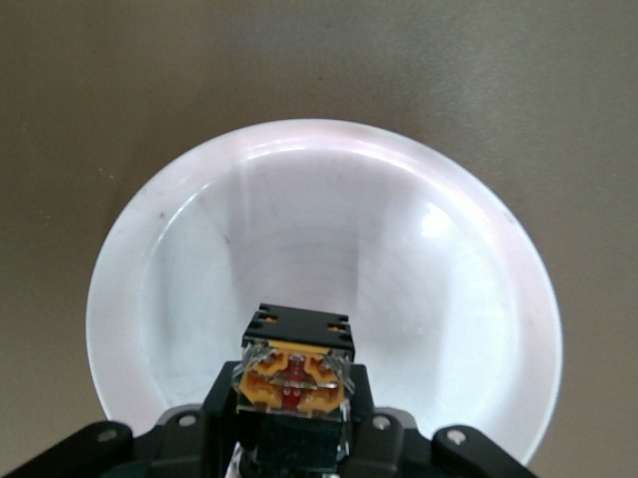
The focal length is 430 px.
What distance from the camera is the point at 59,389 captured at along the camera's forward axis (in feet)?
0.683

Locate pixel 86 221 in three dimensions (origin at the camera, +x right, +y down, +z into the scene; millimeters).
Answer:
(-100, -7, 185)

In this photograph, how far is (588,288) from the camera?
169mm

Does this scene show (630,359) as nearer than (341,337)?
No

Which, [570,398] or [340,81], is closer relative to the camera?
[340,81]

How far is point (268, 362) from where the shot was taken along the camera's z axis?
0.462ft

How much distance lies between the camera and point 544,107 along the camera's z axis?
155 millimetres

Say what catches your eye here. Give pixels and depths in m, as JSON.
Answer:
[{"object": "pink plate", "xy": [434, 287], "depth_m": 0.172}, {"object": "orange switch", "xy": [293, 372], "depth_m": 0.140}]

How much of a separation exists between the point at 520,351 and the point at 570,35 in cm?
11.9

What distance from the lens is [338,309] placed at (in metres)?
0.180

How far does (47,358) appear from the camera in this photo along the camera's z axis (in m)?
0.205

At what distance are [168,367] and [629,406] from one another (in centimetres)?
20.0

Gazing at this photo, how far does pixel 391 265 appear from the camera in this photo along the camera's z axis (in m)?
0.172

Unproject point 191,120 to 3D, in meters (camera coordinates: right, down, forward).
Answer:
(-0.050, -0.047, 0.170)

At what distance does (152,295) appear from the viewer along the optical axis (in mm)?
184

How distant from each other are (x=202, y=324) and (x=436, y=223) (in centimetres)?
10.7

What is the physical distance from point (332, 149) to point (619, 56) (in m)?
0.106
